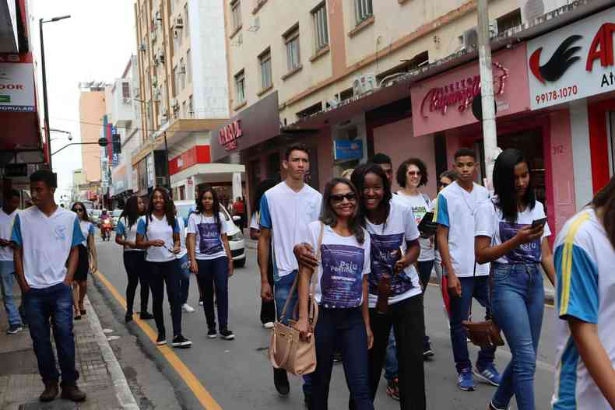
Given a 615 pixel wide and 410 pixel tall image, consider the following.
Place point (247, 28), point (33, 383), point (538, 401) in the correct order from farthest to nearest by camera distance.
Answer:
point (247, 28) → point (33, 383) → point (538, 401)

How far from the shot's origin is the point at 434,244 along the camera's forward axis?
235 inches

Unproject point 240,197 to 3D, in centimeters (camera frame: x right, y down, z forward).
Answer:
(-333, -39, 3077)

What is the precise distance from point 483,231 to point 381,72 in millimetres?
13680

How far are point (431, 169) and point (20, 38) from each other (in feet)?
34.9

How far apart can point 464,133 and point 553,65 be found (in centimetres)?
362

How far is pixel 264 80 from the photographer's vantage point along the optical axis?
85.8 feet

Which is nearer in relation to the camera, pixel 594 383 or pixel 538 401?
pixel 594 383

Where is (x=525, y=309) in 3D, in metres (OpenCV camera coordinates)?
(1.35, 0.65, 3.85)

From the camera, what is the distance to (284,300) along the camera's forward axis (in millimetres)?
4934

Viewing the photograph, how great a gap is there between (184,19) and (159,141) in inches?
380

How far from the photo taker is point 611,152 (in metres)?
10.9

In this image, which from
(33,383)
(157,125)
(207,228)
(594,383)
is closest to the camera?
(594,383)

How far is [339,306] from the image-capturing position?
3.69m

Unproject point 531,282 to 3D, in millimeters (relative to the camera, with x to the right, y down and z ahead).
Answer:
(1401, 487, 3891)

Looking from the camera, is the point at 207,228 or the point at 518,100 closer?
the point at 207,228

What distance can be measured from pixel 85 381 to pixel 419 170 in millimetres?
3657

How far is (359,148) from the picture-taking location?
18.9m

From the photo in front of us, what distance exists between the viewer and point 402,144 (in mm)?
16719

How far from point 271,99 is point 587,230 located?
19358 millimetres

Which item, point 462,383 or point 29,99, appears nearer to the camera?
point 462,383

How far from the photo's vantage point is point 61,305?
16.9ft

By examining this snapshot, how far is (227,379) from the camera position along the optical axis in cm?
589
